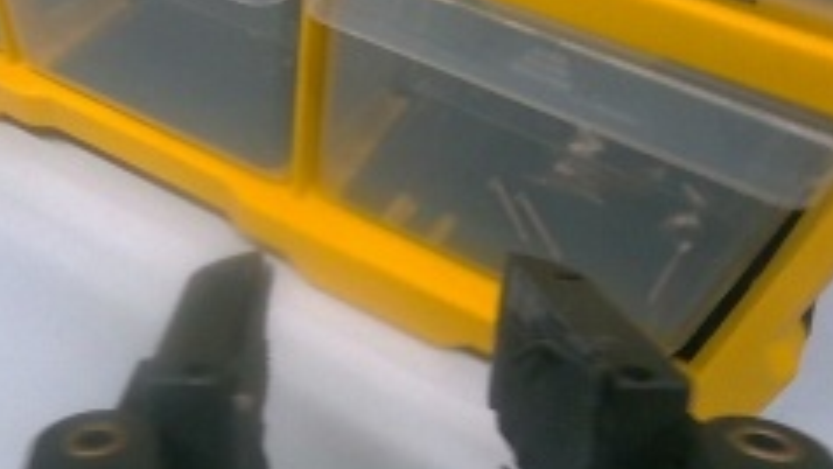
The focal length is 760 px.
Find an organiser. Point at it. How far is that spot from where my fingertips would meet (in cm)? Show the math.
Where the fingertips would meet: pixel (366, 327), depth ≈ 11.2 cm
Organiser: pixel (526, 141), depth ≈ 17.8 cm
Forward = object depth - fingertip depth = 17.8 - 11.2 = 6.6 cm
Right of the fingertips ≈ 4.3 cm
Down from the fingertips ≈ -4.0 cm
Straight-line distance = sqrt(forward^2 + right^2 + down^2) = sqrt(6.6^2 + 4.3^2 + (-4.0)^2) = 8.8 cm
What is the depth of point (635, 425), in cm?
7.6
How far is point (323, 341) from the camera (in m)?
0.232
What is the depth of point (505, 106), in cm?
17.5
